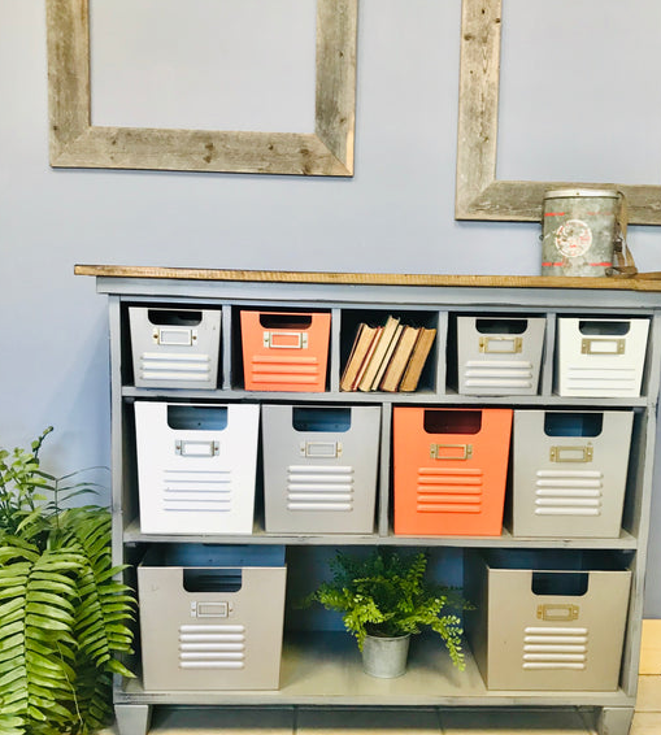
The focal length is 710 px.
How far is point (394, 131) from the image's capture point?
1950 millimetres

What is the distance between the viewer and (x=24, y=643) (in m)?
1.54

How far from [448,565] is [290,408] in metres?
0.78

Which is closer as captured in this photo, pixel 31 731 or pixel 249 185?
pixel 31 731

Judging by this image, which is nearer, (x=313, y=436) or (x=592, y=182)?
(x=313, y=436)

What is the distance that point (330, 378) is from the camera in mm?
1642

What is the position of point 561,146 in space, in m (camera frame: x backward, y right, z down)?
(-1.95, 0.65, -0.62)

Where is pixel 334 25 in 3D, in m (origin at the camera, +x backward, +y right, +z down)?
(-1.89, 0.01, -0.92)

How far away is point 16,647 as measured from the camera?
155 cm

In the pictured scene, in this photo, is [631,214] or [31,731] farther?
[631,214]

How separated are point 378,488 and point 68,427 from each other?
932mm

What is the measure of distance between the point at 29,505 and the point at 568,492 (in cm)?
138

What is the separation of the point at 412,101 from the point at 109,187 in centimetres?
87

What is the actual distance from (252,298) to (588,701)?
1248 millimetres

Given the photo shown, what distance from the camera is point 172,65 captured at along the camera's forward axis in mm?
1922

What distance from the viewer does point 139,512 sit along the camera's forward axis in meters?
1.77

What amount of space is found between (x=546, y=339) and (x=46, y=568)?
124 centimetres

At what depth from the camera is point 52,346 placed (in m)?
2.02

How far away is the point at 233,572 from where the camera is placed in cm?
192

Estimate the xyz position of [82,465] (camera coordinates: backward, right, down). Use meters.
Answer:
(-2.06, -0.70, 0.28)

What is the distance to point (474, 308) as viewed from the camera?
163 centimetres
